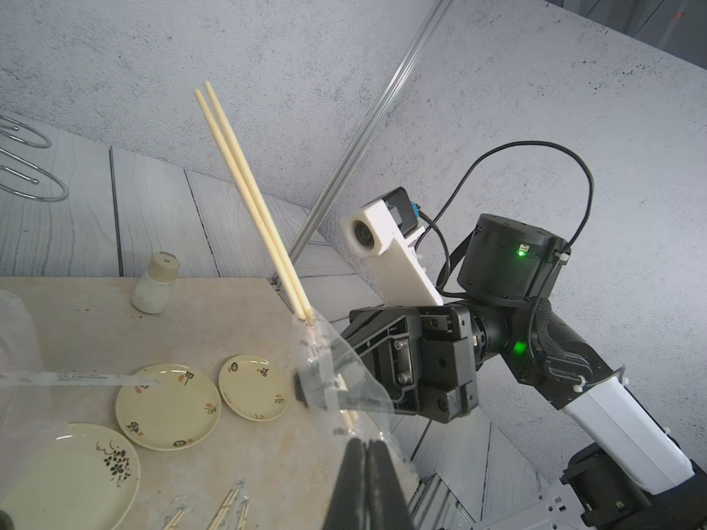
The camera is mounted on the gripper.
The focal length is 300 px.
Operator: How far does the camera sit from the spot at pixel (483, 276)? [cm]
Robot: 23.9 cm
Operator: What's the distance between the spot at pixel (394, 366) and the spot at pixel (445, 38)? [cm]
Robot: 85.0 cm
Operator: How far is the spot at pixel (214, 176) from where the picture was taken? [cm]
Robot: 66.2 cm
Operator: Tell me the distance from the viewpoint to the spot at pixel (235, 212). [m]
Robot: 0.754 m
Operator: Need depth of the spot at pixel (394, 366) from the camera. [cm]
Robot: 18.8 cm
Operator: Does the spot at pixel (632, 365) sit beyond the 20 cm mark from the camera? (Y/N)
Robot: Y
